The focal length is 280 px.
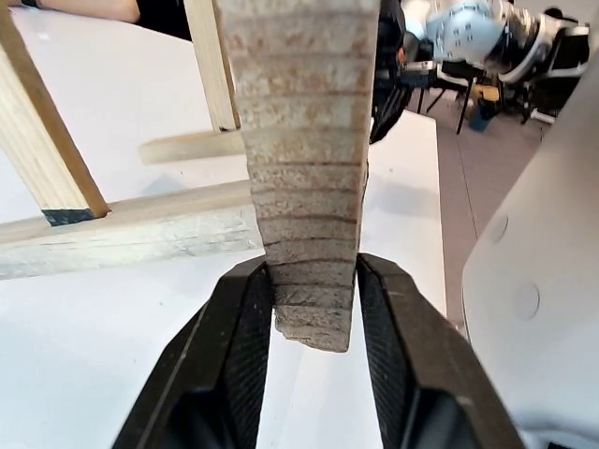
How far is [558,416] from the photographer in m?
0.156

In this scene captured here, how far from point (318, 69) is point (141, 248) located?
0.112 meters

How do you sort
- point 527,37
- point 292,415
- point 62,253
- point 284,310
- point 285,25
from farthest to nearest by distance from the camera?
1. point 527,37
2. point 292,415
3. point 62,253
4. point 284,310
5. point 285,25

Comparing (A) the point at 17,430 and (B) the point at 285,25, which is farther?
(A) the point at 17,430

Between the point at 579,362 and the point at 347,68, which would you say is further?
the point at 579,362

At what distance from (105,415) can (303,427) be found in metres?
0.124

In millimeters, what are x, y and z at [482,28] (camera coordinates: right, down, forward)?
(175, -214, 282)

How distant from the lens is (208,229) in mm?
122

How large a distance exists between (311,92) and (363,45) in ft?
0.047

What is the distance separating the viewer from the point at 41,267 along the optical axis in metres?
0.144

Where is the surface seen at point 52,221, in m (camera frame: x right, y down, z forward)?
(-0.124, -0.010, 0.138)

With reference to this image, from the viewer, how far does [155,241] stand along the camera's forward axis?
0.421 ft

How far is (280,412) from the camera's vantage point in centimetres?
19.3

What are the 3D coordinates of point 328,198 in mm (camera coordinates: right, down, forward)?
(6, -12, 78)

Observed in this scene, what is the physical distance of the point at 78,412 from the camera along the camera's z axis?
0.565 ft

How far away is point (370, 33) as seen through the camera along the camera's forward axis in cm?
6.0

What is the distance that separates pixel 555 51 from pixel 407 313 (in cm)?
38.6

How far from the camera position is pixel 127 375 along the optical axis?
19.2 centimetres

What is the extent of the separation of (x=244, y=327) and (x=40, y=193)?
13.2cm

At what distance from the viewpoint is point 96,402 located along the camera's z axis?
0.583 ft

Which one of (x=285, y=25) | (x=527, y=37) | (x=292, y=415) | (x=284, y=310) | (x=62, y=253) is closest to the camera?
(x=285, y=25)

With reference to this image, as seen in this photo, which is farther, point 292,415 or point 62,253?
point 292,415

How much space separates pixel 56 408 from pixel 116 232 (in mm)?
132
